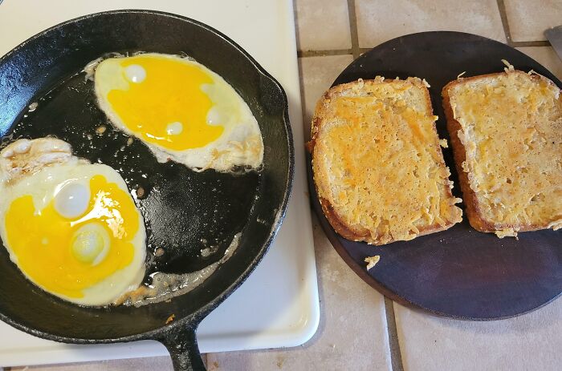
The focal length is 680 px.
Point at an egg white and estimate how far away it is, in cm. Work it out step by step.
Location: (222, 99)
Edge pixels: (84, 69), (262, 152)
Size in pixels = √((262 − 84)² + (152 − 69)²) = 196 px
True size ≈ 15.3 cm
Depth = focal length × true size ÷ size in pixels = 680 × 15.3 ÷ 196 = 53.1 cm
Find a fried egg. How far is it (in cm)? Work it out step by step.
Location: (179, 111)
Edge pixels: (87, 66), (262, 153)
Size in pixels = √((262 − 87)² + (153 − 66)²) = 195 px
True size ≈ 15.3 cm
Depth = focal length × true size ÷ size in pixels = 680 × 15.3 ÷ 195 = 53.4 cm
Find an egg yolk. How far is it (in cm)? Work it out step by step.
Location: (74, 239)
Edge pixels: (13, 252), (138, 222)
Size in pixels = √((138 − 13)² + (252 − 222)²) = 129 px
True size ≈ 9.5 cm
Depth = focal length × true size ÷ size in pixels = 680 × 9.5 ÷ 129 = 50.1 cm
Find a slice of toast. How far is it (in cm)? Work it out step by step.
Location: (380, 162)
Edge pixels: (355, 82), (406, 239)
Size in pixels = √((406 − 355)² + (239 − 82)²) = 165 px
True size ≈ 12.7 cm
Depth = focal length × true size ÷ size in pixels = 680 × 12.7 ÷ 165 = 52.3 cm
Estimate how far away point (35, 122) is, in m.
0.538
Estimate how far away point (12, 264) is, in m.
0.500
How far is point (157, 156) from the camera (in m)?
0.529
